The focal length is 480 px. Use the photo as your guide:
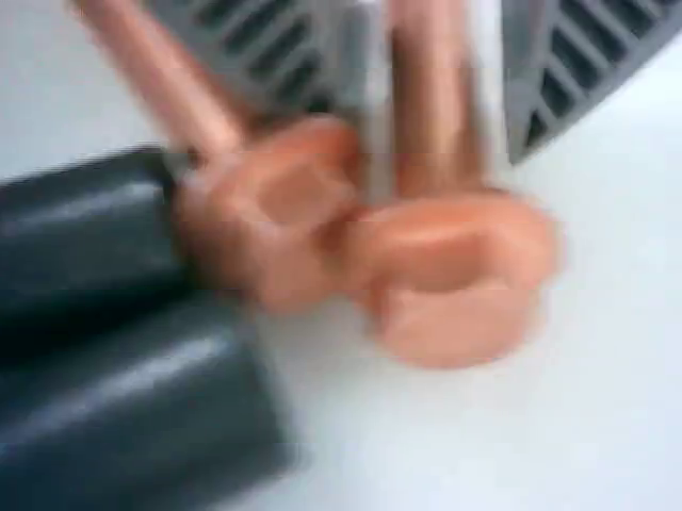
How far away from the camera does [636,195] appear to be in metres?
0.126

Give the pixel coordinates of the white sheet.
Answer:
(597, 405)

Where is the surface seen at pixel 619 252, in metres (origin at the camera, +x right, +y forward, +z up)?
(0.075, 0.130, 0.001)

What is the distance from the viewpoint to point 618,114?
4.67 inches

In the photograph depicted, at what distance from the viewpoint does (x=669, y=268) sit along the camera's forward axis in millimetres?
132

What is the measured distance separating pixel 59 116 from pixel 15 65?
0.015 metres

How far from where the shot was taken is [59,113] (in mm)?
122

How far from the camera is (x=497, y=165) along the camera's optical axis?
123 mm

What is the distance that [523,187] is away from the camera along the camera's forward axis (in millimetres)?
125

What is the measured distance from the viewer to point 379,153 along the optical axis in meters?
0.122

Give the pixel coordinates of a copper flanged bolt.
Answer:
(448, 267)

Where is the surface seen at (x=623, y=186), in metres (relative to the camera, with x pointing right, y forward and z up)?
(0.073, 0.125, 0.018)

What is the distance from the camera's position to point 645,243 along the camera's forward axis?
0.130 m

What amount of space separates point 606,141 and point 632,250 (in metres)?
0.031

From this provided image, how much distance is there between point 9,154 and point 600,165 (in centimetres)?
15.2
